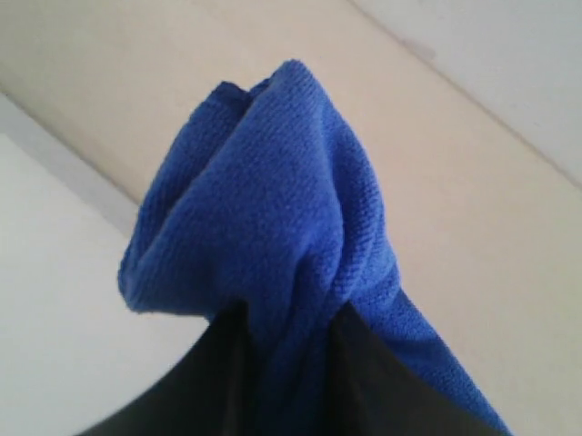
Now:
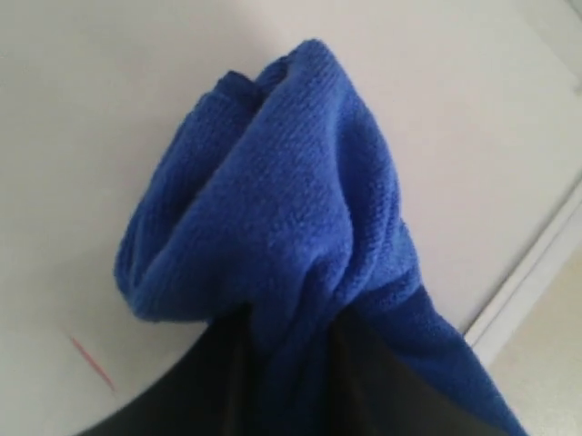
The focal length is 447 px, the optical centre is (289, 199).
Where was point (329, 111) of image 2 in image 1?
moved
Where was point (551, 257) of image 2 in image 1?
out of view
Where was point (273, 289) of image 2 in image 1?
moved
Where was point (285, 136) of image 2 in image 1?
moved
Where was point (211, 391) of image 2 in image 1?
on the gripper
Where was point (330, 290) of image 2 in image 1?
moved
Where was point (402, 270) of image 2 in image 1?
moved
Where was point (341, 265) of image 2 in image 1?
moved
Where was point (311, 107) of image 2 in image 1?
moved
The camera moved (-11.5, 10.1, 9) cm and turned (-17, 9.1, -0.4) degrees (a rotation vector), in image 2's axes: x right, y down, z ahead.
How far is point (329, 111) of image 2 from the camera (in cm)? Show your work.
Match in image 1: it moved, so can't triangulate
Depth ≈ 9.6 cm
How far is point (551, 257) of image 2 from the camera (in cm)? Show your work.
Match in image 1: out of view, so can't triangulate
Depth ≈ 15.5 cm
